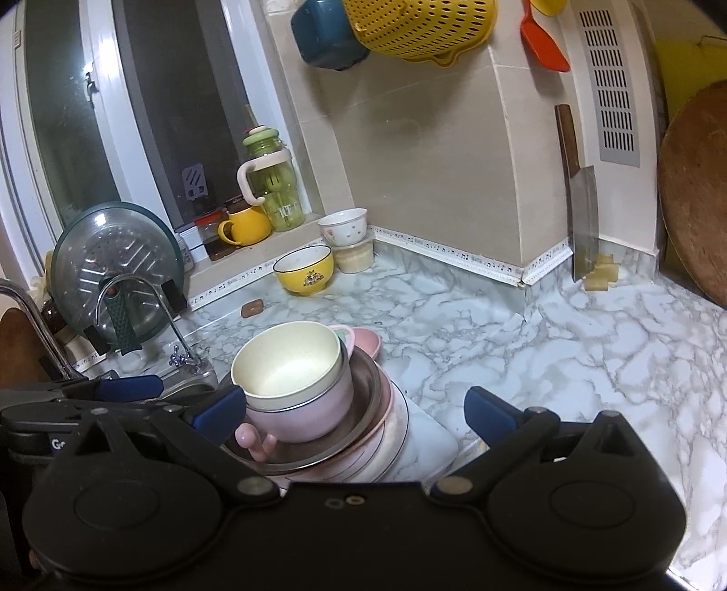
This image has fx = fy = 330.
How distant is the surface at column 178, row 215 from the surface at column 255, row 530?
I get 835mm.
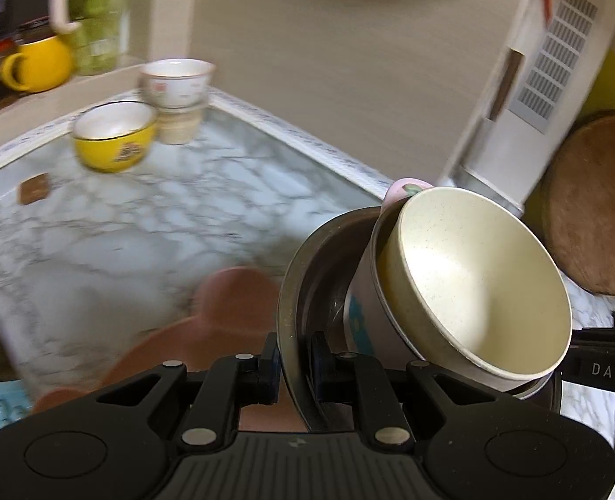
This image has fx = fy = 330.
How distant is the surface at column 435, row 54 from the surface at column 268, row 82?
I get 248mm.
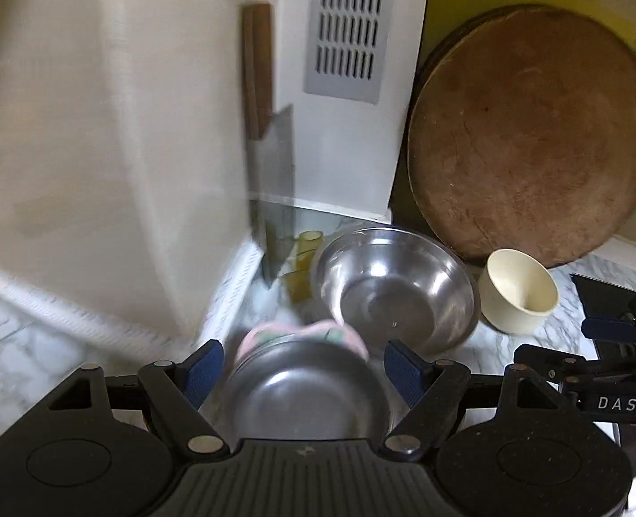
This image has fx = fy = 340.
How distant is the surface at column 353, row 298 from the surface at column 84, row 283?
I get 289mm.
